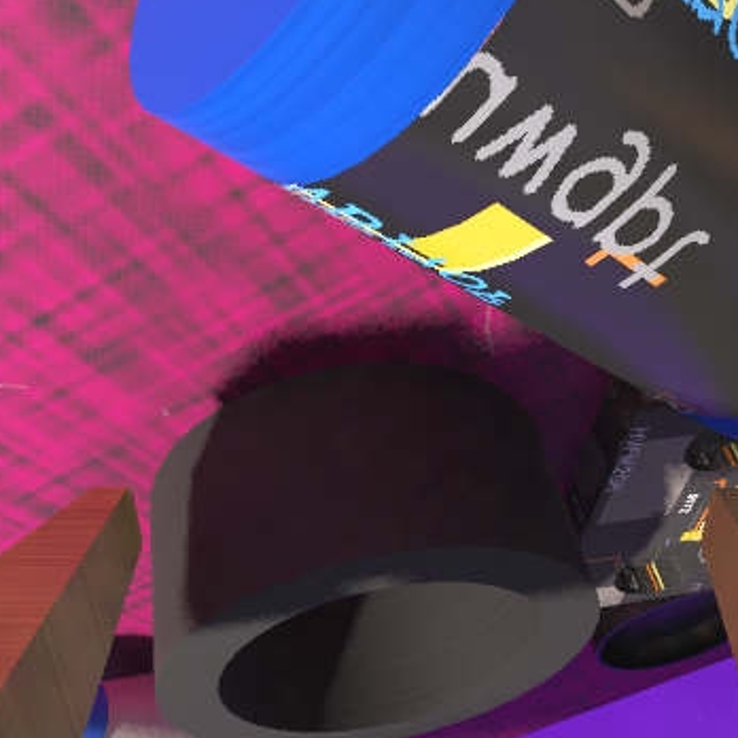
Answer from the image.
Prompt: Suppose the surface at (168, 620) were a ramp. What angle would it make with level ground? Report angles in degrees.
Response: Approx. 90°

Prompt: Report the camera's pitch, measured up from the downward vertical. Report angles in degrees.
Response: Approx. 48°

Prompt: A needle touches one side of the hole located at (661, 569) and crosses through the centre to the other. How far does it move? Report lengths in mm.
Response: Approx. 30 millimetres

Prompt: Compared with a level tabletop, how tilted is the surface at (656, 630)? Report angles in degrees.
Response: Approx. 2°

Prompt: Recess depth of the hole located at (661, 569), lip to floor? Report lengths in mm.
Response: Approx. 10 millimetres

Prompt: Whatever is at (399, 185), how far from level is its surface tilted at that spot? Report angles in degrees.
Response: Approx. 26°

